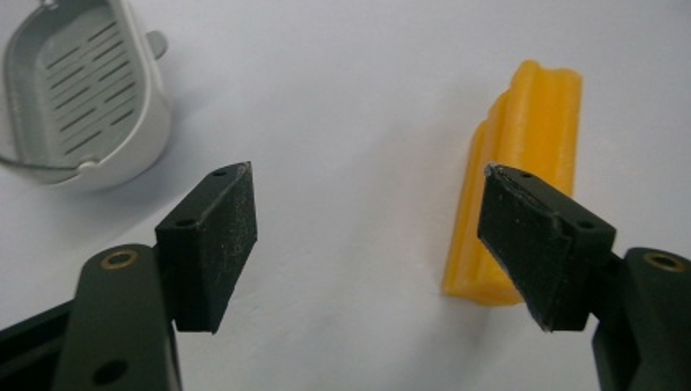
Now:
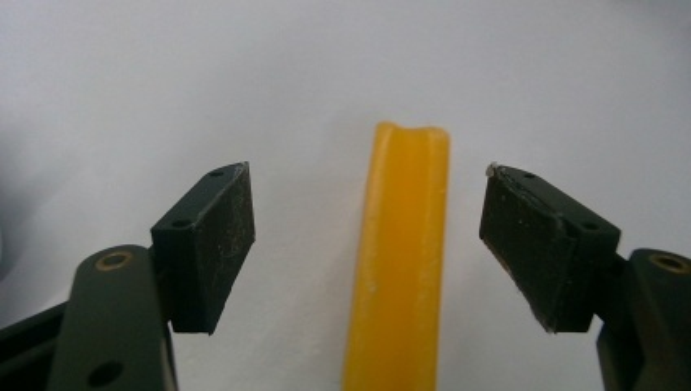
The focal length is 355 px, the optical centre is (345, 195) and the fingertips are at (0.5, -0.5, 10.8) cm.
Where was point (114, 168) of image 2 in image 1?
[257, 93]
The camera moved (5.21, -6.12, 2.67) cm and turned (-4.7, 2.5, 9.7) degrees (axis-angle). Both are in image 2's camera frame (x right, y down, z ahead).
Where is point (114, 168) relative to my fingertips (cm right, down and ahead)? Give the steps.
In image 1: (257, 93)
Lens distortion: small
With the camera's turn undone = (257, 93) rotated by (4.7, -2.5, -9.7) degrees = (219, 78)
Shift in x = 219 - 114 = 105 px
Pixels from centre = 219 - 345 = -126 px
Depth = (focal length * move right - pixels from centre * move ahead) / shift = (355 * 5.21 - (-126) * 2.67) / 105 = (1849.55 - (-336.42)) / 105 = 2185.97 / 105 = 20.8 cm
Right of the camera = (x - centre x) * depth / focal length = (114 - 345) * 20.8 / 355 = -13.5 cm
Down from the camera = (y - centre y) * depth / focal length = (168 - 195) * 20.8 / 355 = -1.6 cm
Offset = (right, down, depth) - fingertips = (-13.5, -1.6, 20.8) - (0.5, -0.5, 10.8) = (-14.0, -1.1, 10.0) cm
Between the fingers? no
